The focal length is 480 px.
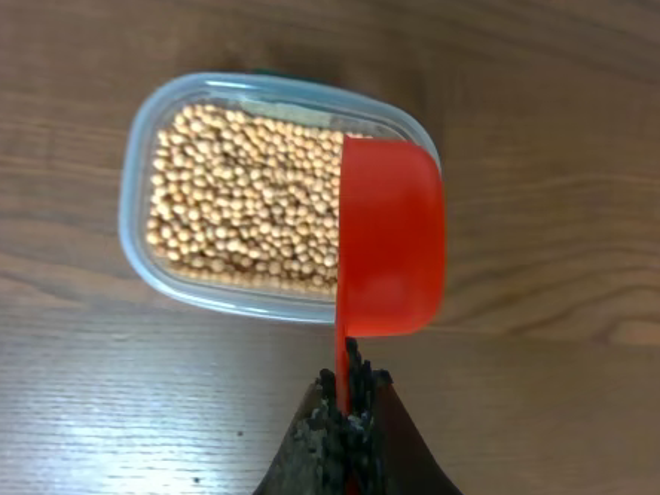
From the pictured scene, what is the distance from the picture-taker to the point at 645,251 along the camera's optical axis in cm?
35.7

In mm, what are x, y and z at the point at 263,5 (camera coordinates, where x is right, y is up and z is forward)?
(-43, 156, 309)

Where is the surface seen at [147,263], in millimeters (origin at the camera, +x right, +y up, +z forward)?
(-90, -8, 240)

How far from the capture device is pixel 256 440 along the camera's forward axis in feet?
1.07

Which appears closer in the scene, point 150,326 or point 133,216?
point 133,216

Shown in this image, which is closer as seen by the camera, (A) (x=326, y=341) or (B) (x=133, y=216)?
(B) (x=133, y=216)

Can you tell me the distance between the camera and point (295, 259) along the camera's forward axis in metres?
0.27

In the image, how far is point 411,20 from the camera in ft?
1.06

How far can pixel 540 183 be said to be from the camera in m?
0.34

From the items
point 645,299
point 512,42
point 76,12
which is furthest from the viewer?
point 645,299

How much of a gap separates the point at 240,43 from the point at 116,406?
24.6 centimetres

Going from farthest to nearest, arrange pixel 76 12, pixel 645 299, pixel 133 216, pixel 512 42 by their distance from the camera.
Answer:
pixel 645 299
pixel 512 42
pixel 76 12
pixel 133 216

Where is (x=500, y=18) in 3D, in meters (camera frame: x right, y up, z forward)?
(0.118, 0.159, 0.331)

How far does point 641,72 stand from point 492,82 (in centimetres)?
11.8

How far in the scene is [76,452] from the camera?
1.017 ft

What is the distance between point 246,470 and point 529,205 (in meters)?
0.27

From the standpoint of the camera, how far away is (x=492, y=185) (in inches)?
13.28

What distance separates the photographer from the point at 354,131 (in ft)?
0.89

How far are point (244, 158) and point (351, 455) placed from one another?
0.708 ft

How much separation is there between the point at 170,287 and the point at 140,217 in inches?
1.49

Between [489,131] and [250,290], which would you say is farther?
[489,131]

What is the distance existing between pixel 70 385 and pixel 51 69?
19.8cm

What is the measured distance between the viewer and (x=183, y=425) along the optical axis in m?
0.32
